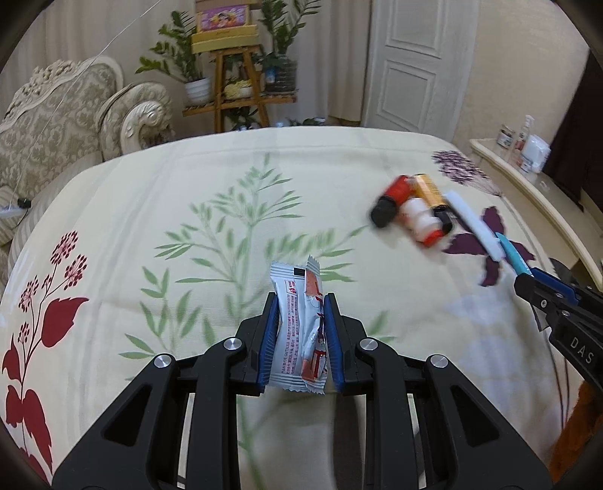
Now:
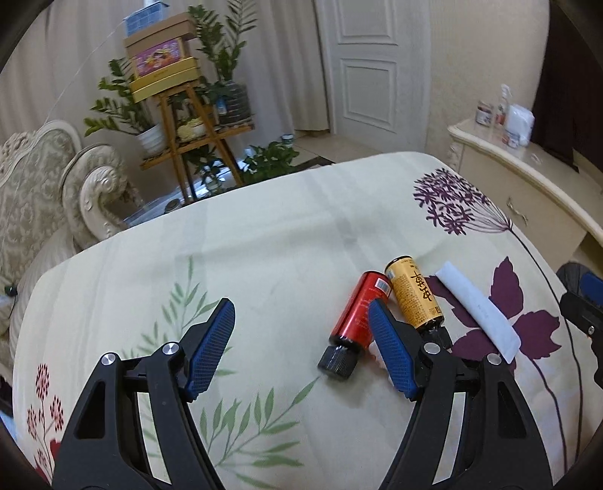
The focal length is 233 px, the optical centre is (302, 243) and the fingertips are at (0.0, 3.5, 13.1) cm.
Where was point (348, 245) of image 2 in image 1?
[386, 168]
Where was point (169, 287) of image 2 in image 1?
[246, 169]
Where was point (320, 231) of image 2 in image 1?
[367, 157]
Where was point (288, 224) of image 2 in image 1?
[346, 148]
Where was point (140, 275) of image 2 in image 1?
[214, 161]
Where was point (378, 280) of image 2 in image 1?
[405, 179]
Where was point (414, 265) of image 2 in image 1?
[429, 179]
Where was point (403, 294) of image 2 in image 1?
[421, 191]
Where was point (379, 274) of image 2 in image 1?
[406, 177]
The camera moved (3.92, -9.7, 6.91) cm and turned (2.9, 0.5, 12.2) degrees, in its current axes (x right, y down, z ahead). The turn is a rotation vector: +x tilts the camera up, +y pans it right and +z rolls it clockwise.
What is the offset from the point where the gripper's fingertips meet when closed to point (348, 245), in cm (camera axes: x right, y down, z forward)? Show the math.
In image 1: (386, 168)
Lens distortion: too large to triangulate
Estimated depth ≈ 19.1 cm
Right of the camera = (x - centre x) × depth / focal length = (348 - 302) × 19.1 / 233 = 3.8 cm
Down from the camera = (y - centre y) × depth / focal length = (245 - 243) × 19.1 / 233 = 0.2 cm
From the fingertips = (right, down, depth) - fingertips = (3.8, 0.2, 19.1) - (0.0, 3.5, 13.1) = (3.8, -3.3, 6.0) cm
Would the fingertips close on that exact spot? no
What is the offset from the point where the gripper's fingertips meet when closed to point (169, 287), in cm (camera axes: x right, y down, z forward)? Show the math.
In image 1: (246, 169)
Lens distortion: too large to triangulate
Estimated depth ≈ 18.4 cm
Right of the camera ≈ -12.1 cm
Down from the camera ≈ 4.0 cm
From the fingertips = (right, down, depth) - fingertips = (-12.1, 4.0, 18.4) - (0.0, 3.5, 13.1) = (-12.1, 0.5, 5.3) cm
Would the fingertips close on that exact spot? no
